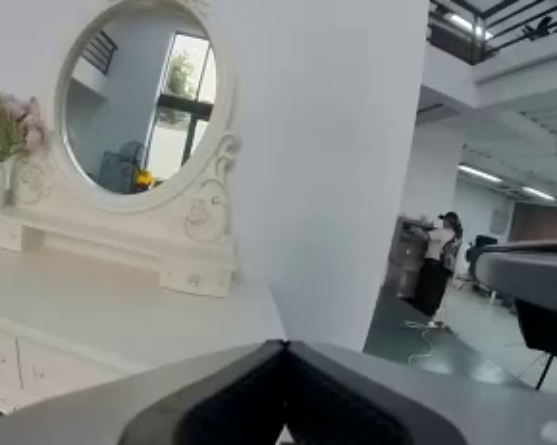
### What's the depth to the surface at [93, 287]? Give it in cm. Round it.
54

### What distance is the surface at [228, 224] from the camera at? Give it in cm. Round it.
82

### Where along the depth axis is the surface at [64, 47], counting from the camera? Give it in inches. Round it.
24

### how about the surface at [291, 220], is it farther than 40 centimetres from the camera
yes

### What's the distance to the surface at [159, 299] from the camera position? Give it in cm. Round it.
58

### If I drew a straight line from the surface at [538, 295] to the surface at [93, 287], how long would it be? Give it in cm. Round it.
68

